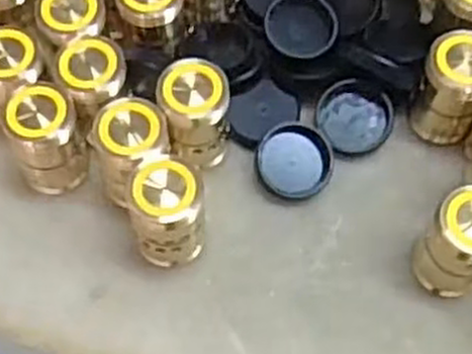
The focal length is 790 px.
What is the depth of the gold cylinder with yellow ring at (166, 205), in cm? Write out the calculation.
Endpoints: (166, 155), (166, 268)
Real size ≈ 5.9 cm
Size in pixels = 268 - 155 = 113 px
Distance from the camera = focal length * real size / size in pixels = 790 * 5.9 / 113 = 41.2 cm
